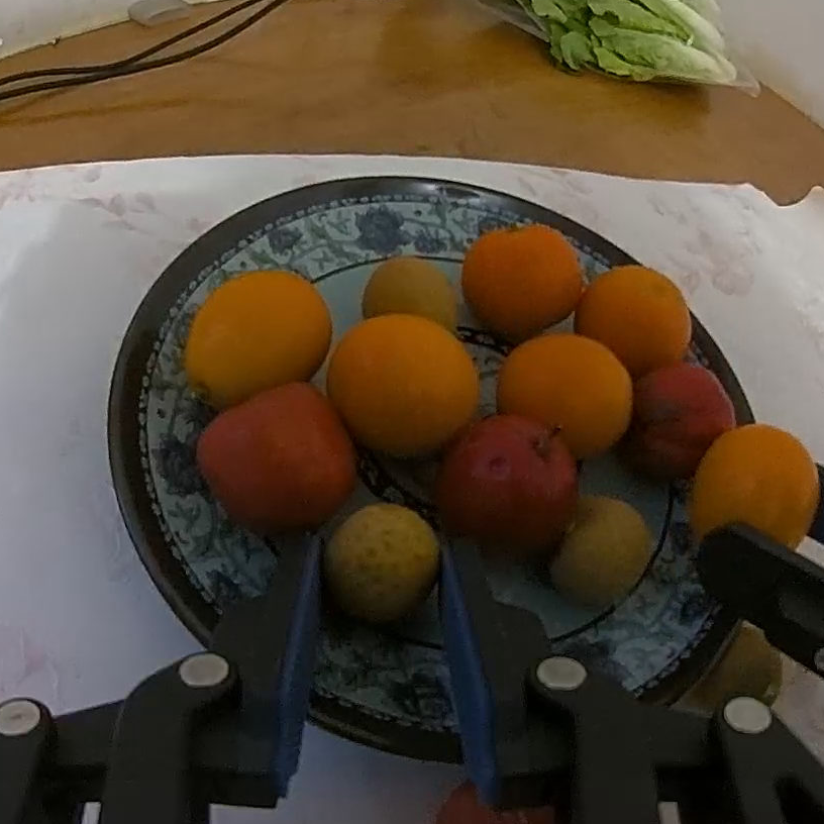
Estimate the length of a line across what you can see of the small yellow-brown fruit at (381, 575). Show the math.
True span ≈ 2.4 cm
Edge pixels: (381, 503), (381, 624)
Span in pixels = 624 - 503 = 121 px
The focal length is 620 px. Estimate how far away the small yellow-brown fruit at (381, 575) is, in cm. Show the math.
Depth = focal length * true span / span in pixels = 620 * 2.4 / 121 = 12.3 cm
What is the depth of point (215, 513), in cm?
13.2
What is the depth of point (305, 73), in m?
0.305
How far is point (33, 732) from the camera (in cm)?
6.2
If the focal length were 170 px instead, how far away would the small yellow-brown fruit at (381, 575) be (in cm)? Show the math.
Depth = focal length * true span / span in pixels = 170 * 2.4 / 121 = 3.4 cm
